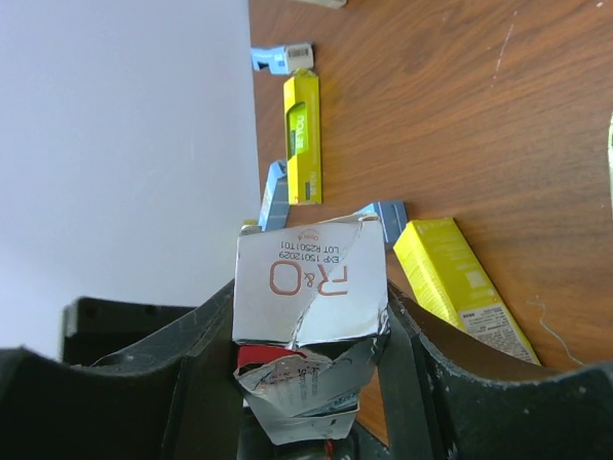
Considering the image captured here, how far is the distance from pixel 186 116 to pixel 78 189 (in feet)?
0.760

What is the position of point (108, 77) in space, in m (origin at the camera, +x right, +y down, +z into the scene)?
(-0.353, -0.271, 0.725)

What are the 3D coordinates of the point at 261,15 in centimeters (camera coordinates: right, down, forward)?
(-7.9, -37.7, 71.4)

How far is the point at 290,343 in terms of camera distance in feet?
0.356

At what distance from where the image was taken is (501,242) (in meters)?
0.263

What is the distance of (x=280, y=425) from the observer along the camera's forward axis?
15.0 cm

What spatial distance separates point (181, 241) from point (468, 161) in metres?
0.602

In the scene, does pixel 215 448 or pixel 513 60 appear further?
pixel 513 60

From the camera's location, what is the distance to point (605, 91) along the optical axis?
7.78 inches

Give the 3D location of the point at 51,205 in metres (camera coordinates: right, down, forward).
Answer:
(-0.431, -0.041, 0.690)

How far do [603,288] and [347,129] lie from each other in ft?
0.999

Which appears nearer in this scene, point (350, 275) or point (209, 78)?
point (350, 275)

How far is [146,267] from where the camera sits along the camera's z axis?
2.441 feet

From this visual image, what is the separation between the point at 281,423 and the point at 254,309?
63 millimetres

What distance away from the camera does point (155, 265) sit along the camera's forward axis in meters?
0.750

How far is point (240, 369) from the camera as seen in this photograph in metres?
0.110

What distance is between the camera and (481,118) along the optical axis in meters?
0.273

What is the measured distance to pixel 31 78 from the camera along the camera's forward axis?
2.236 ft

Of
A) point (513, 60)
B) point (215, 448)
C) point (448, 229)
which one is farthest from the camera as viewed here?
point (448, 229)

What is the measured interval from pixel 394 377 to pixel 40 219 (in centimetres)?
74.8

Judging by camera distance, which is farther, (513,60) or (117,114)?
(117,114)

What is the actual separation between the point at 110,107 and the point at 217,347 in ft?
2.480

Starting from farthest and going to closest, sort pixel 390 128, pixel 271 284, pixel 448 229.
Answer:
pixel 390 128 → pixel 448 229 → pixel 271 284
